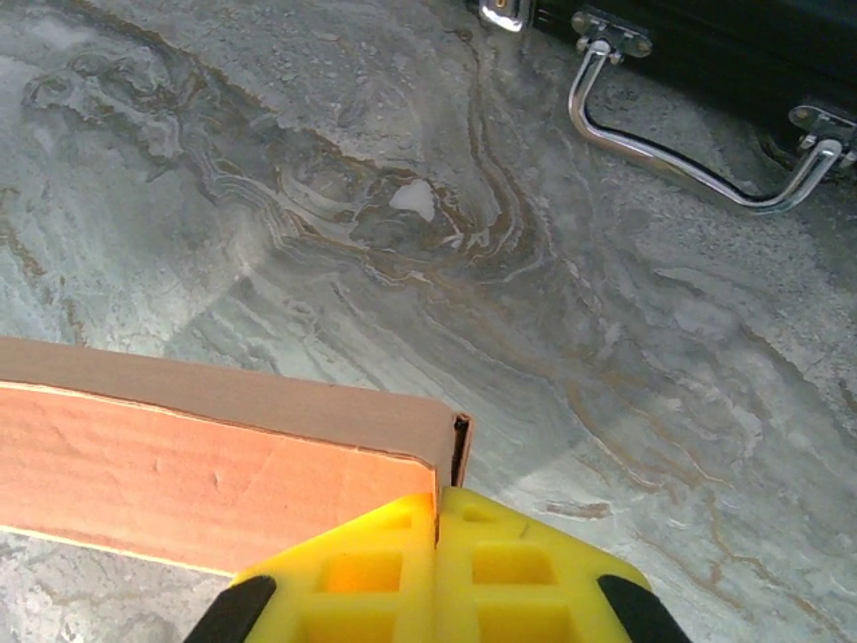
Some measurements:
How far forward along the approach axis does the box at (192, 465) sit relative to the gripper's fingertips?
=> 12 mm.
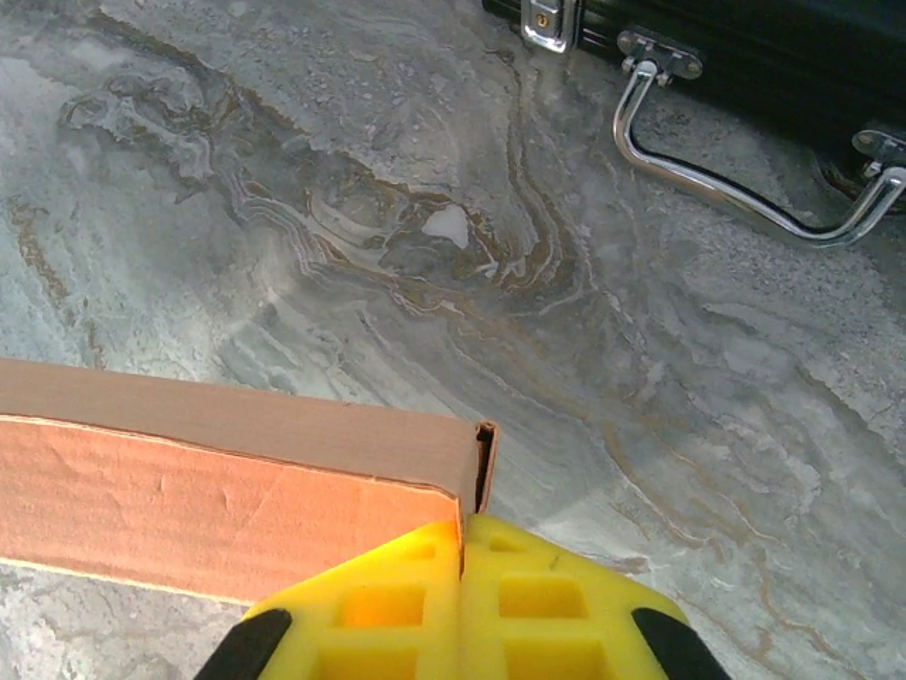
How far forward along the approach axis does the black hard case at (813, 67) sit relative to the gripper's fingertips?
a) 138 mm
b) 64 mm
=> a)
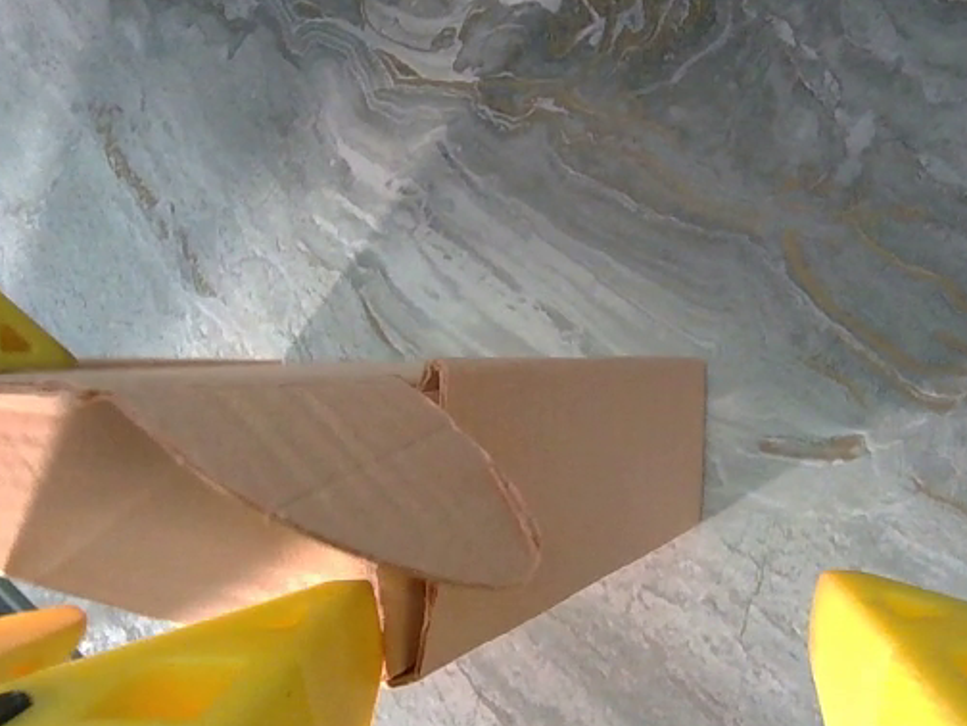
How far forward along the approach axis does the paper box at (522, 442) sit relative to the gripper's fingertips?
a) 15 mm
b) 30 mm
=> b)
